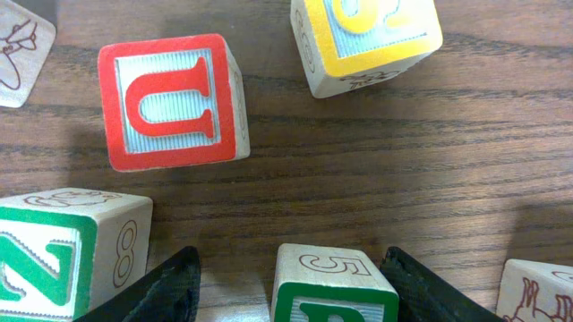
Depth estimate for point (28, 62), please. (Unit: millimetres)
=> The depth is 90 mm.
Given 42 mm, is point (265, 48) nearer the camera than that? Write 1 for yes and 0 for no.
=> 0
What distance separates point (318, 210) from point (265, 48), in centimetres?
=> 5.7 cm
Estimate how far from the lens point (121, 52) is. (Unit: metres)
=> Close to 0.067 m.
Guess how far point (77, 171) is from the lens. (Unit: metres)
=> That's 0.097 m.
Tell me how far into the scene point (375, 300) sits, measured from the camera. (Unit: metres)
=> Roughly 0.070 m from the viewpoint.
